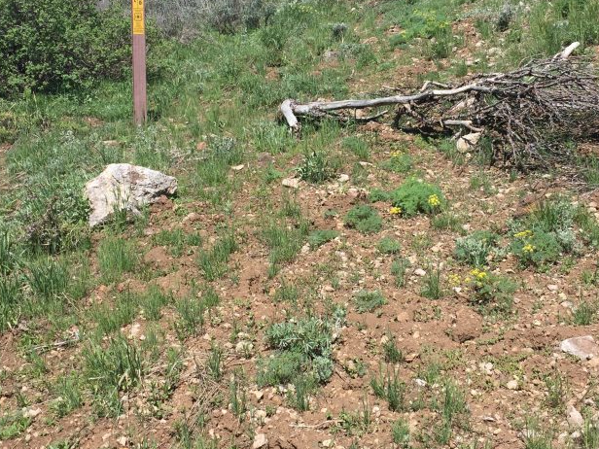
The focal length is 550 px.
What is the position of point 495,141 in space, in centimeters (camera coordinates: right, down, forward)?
(219, -92, 590)

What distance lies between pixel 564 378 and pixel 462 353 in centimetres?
62

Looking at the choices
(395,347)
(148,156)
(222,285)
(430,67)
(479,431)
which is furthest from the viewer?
(430,67)

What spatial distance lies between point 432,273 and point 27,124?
21.0 feet

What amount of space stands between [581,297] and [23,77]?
8599 millimetres

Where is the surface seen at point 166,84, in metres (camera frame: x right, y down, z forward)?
(-2.20, -2.35, 9.15)

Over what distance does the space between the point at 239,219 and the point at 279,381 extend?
6.78 feet

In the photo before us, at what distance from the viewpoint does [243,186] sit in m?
5.86

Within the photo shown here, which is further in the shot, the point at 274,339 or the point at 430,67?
the point at 430,67

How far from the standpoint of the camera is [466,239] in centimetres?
449

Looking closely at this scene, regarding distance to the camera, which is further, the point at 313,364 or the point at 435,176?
the point at 435,176

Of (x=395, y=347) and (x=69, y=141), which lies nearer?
(x=395, y=347)

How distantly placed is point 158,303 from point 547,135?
4183 mm

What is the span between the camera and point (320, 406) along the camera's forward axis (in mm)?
3369

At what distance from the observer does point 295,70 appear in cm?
905

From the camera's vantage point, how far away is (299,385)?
11.2ft

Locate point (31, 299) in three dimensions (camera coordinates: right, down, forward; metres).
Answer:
(-1.98, 0.54, 4.35)

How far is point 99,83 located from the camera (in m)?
9.46

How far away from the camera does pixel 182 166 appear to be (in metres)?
6.36

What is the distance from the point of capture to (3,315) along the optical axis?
13.8ft

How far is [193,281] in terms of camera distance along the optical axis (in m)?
4.50

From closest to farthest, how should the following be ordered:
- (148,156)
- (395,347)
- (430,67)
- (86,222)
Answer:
(395,347) < (86,222) < (148,156) < (430,67)

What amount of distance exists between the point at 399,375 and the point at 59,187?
162 inches
